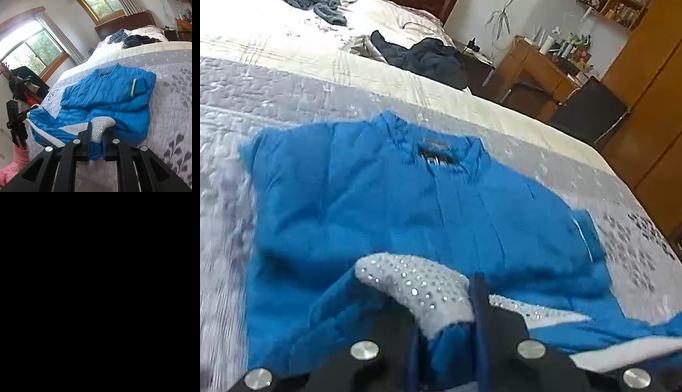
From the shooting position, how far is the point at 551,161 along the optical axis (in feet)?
2.359

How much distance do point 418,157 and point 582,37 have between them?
310.3 cm

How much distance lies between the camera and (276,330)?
0.208 m

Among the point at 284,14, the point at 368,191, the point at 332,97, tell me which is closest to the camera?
the point at 368,191

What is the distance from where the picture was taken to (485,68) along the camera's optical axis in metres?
2.721

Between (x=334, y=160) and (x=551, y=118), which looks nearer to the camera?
(x=334, y=160)

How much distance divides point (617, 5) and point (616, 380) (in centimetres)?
323.5

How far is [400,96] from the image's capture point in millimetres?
615

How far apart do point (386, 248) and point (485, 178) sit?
241mm

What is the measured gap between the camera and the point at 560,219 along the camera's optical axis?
1.497ft

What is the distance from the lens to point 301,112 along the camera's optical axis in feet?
1.432

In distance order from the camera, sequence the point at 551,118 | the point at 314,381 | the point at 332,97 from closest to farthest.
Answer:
the point at 314,381, the point at 332,97, the point at 551,118

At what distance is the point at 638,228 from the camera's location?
2.351ft

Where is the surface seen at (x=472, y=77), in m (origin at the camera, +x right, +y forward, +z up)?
(0.252, 2.722, 0.970)

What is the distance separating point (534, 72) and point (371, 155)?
2.540 metres

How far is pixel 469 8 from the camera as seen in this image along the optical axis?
2628 millimetres

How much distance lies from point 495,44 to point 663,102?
1.717 metres

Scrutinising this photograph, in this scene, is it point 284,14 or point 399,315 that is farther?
point 284,14

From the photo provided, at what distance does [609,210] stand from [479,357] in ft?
2.349

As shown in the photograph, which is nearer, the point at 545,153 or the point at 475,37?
the point at 545,153

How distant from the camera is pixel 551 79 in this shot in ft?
7.911

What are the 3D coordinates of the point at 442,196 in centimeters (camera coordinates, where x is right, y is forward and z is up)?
(0.2, 39.7, 0.0)

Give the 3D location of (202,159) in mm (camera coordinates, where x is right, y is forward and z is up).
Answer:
(-248, 298, 39)
